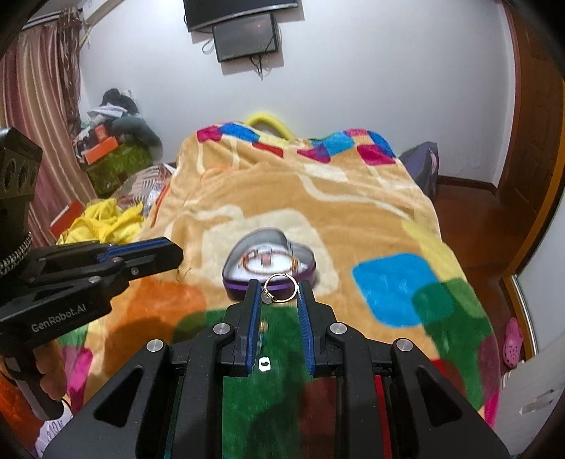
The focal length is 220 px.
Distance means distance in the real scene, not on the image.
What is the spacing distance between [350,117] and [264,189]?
4.020 ft

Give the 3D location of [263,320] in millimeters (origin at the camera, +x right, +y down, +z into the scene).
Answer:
(-11, 86, 205)

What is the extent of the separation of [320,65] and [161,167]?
1.129 metres

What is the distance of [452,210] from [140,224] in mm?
1757

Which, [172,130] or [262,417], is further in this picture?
[172,130]

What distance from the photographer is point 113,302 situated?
0.634ft

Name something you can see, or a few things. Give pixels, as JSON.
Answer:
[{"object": "gold ring", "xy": [280, 288]}]

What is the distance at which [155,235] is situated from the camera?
13.65 inches

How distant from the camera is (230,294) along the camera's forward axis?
0.229 m

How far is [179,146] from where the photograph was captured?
5.149 feet

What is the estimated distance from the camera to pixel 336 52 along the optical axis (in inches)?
37.63

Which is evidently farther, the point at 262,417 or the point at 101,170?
the point at 101,170

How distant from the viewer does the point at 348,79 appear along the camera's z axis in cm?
106.4

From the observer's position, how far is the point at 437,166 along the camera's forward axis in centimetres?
104.7

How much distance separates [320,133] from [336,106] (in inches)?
8.84

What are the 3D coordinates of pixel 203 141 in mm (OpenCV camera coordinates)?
(-232, -302, 640)

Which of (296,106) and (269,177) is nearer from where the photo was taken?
(269,177)

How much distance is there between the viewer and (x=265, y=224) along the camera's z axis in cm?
33.0
